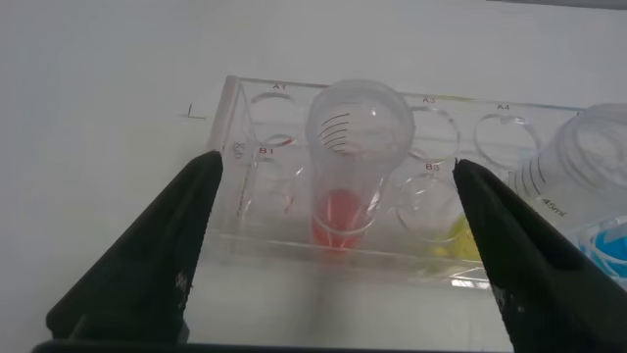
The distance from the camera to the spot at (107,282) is 2.7 inches.
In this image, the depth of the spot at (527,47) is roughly 10.5 inches.
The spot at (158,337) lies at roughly 2.9 inches from the camera.
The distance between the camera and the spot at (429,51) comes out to 10.5 inches.
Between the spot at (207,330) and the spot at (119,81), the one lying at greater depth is the spot at (119,81).
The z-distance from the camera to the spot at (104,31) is 11.5 inches.
